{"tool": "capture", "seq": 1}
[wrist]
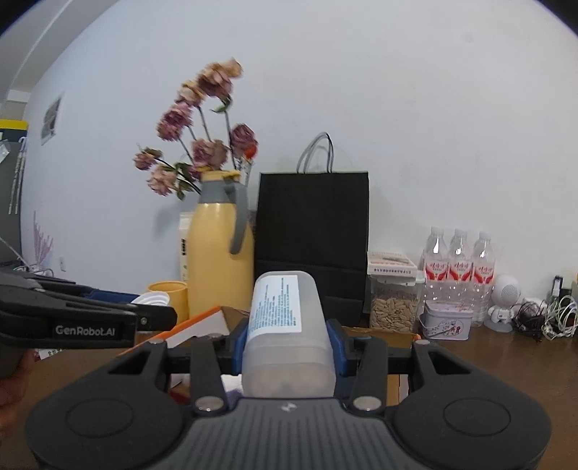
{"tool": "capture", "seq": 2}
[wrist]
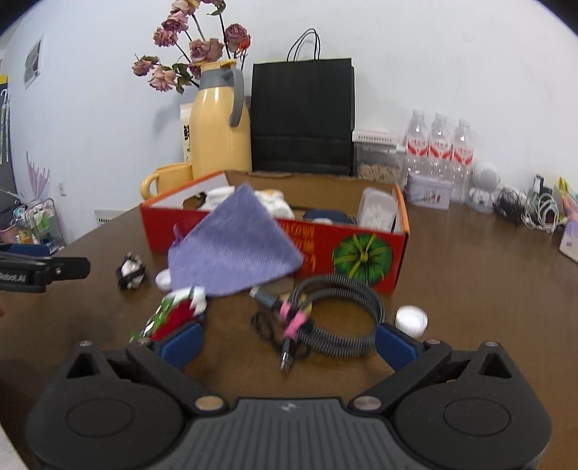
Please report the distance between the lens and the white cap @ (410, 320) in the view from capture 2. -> Maybe 217 mm.
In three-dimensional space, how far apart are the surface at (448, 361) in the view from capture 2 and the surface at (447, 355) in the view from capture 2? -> 4 mm
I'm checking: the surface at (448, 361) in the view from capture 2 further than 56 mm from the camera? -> Yes
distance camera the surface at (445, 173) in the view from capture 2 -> Looks like 568 mm.
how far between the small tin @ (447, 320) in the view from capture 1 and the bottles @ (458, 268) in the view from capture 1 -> About 134 mm, straight-line.
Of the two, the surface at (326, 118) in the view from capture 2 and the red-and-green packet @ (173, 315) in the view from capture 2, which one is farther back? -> My answer is the surface at (326, 118) in the view from capture 2.
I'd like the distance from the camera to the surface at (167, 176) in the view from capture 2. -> 543 mm, roughly.
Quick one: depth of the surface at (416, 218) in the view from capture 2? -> 473 mm, roughly.
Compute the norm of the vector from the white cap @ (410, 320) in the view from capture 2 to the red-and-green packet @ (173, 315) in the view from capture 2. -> Roughly 195 mm in a straight line.
